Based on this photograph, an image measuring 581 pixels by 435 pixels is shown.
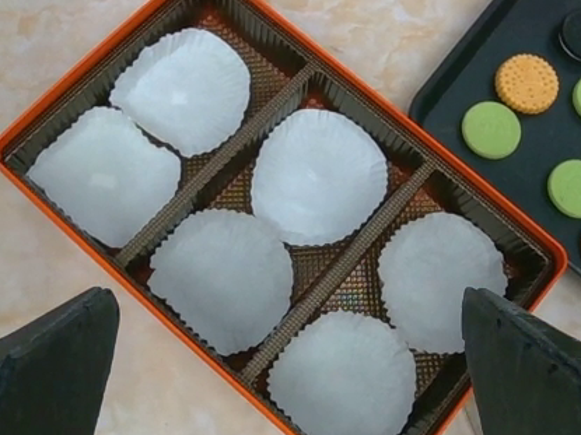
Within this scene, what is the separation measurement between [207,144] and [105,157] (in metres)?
0.07

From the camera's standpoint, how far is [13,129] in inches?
14.65

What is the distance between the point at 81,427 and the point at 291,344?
27.5 cm

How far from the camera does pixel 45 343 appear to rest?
0.349 ft

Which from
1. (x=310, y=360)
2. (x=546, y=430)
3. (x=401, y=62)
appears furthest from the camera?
(x=401, y=62)

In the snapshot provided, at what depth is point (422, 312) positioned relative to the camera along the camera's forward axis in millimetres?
403

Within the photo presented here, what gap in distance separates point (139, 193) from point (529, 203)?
284 millimetres

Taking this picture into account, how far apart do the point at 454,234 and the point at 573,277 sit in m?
0.10

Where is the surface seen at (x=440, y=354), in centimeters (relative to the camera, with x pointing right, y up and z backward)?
(9.9, -9.1, -39.8)

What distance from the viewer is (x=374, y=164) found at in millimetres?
435

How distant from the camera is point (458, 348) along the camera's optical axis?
0.39 m

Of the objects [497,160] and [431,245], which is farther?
[497,160]

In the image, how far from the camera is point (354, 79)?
15.67 inches

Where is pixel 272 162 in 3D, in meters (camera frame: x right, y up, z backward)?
(-0.013, 0.038, -0.427)

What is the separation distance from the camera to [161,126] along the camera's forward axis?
42.6 centimetres

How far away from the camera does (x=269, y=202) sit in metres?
0.42

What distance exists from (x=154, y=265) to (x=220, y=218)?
0.05m

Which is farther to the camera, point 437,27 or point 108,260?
point 437,27

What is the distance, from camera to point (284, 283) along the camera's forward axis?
409 mm

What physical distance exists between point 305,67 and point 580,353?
0.34 m

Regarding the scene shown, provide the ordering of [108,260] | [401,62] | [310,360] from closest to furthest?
1. [108,260]
2. [310,360]
3. [401,62]

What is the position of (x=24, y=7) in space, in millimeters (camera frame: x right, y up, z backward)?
(-202, 160, -457)

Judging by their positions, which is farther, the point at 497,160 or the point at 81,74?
the point at 497,160
